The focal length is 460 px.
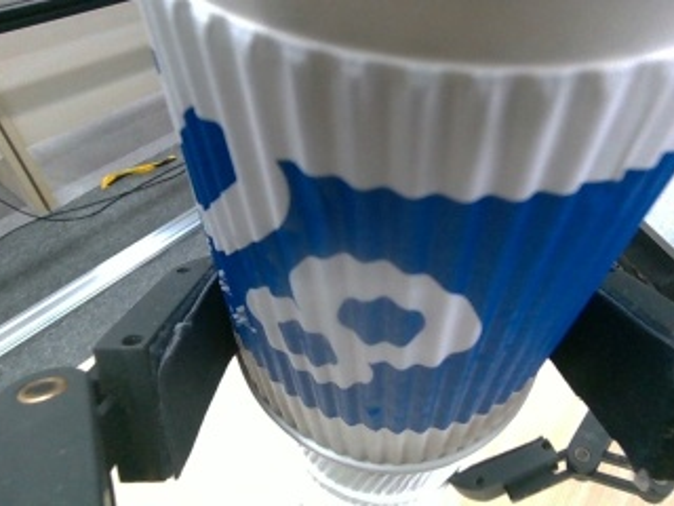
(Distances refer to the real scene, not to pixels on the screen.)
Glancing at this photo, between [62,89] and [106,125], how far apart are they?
10.25 inches

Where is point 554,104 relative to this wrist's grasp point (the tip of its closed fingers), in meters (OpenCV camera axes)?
(0.005, -0.018, -0.076)

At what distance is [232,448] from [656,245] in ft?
1.282

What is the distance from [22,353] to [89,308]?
0.187m

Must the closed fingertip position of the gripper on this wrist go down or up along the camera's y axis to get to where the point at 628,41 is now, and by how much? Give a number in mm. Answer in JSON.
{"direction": "up", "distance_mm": 23}

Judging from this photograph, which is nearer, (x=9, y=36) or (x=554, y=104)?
(x=554, y=104)

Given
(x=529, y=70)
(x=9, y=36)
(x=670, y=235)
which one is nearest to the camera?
(x=529, y=70)

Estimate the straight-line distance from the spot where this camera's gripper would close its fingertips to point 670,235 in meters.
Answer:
0.104

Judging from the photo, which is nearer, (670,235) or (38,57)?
(670,235)

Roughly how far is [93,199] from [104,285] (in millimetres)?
407

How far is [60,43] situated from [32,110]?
21.3 cm

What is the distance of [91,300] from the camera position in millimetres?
1299

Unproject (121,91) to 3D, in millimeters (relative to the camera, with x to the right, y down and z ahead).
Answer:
(-739, -552, 1562)

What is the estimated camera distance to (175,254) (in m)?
1.427

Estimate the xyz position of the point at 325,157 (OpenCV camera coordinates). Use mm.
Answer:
(-1, -9, 41)

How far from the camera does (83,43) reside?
1386 millimetres

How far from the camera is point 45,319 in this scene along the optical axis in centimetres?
124.2

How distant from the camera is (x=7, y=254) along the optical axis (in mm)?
1388

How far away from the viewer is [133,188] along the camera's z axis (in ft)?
5.315

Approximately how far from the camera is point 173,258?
141.8 cm

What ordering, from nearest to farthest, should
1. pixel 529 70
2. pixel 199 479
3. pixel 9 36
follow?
pixel 529 70 < pixel 199 479 < pixel 9 36

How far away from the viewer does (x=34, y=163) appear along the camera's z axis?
56.14 inches

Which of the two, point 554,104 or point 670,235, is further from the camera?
point 670,235

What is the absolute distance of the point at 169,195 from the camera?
1.608 metres

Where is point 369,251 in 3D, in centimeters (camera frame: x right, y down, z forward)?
(0.3, 0.0, 4.8)

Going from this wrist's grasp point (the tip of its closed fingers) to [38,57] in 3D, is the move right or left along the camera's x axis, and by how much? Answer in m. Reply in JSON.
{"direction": "left", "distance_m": 0.862}

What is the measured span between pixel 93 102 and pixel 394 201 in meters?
1.735
